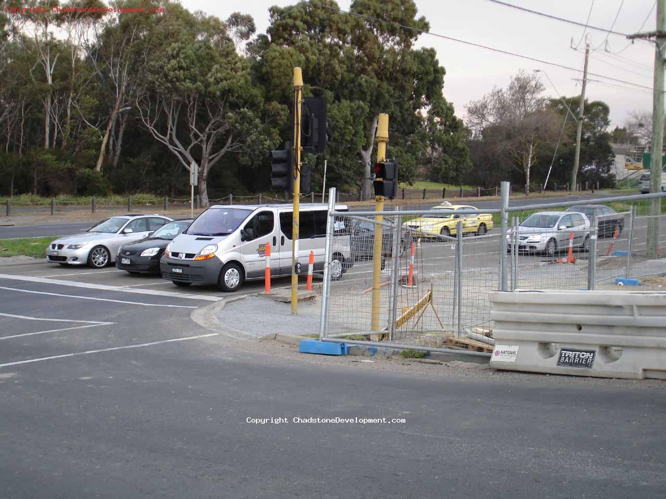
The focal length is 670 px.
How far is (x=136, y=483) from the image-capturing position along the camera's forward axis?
15.0 feet

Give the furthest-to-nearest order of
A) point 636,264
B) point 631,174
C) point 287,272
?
point 631,174, point 287,272, point 636,264

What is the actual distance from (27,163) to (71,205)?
242 inches

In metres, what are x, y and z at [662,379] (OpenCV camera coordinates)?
(3.35, 1.32, 6.84)

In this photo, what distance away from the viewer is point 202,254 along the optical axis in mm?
15250

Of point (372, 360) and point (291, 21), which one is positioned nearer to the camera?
point (372, 360)

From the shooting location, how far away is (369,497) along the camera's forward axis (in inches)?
168

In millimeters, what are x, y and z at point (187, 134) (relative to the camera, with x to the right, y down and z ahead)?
(-11296, -8952, 52156)

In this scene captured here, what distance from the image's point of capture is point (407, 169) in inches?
2008

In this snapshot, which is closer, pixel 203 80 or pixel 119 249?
pixel 119 249

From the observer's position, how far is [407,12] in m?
51.9

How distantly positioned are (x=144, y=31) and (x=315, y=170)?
16130 mm

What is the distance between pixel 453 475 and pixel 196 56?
148ft

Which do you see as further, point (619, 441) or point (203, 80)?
point (203, 80)

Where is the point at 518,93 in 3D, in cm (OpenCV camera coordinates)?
(1714, -1444, 6203)

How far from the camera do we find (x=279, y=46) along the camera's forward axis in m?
49.0

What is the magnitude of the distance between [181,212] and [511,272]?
1475 inches

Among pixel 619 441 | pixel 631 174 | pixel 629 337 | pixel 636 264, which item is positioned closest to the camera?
pixel 619 441

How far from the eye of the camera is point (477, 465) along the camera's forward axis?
187 inches

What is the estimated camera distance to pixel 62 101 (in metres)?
51.9

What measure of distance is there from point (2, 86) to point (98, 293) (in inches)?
1611

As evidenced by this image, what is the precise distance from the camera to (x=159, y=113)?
164 ft

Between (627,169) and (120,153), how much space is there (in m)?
52.5
